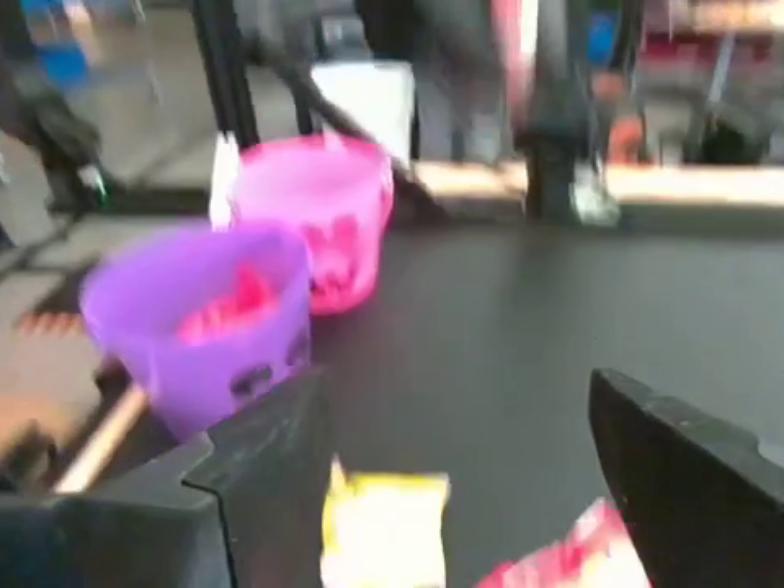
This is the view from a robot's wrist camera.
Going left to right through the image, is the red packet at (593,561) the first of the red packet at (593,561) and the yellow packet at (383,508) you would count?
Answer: No.
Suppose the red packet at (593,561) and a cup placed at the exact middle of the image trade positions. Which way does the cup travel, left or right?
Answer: Right.
